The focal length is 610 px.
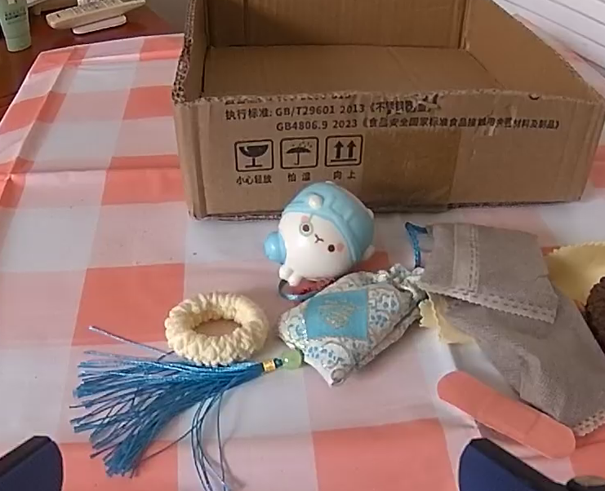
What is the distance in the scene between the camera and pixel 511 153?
34.1 cm

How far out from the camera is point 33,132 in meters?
0.425

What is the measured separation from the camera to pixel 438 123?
0.324m

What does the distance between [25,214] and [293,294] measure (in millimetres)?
179

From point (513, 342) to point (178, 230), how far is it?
0.640ft

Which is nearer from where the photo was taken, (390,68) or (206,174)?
(206,174)

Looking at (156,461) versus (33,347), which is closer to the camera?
(156,461)

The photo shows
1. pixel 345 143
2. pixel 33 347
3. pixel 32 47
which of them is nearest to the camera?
pixel 33 347

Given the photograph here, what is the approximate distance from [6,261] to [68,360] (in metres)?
0.089

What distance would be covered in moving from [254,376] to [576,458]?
0.149 m

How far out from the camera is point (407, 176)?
13.57 inches

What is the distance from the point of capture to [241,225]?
352 millimetres

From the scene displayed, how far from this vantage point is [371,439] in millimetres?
243

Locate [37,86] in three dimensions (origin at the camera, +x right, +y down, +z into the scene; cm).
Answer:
(-23.6, -14.9, 50.2)

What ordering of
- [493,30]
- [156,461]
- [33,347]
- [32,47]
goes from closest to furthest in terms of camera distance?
[156,461]
[33,347]
[493,30]
[32,47]

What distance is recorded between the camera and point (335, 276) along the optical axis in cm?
30.2

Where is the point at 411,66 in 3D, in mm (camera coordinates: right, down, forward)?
(94, -155, 504)

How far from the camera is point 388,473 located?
23.0 cm

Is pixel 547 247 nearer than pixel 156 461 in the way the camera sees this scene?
No

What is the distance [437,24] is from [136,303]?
1.294 ft

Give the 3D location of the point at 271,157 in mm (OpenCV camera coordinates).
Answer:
(-16, -47, 327)

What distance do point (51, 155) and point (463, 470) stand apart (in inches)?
14.36

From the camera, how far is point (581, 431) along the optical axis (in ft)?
0.783
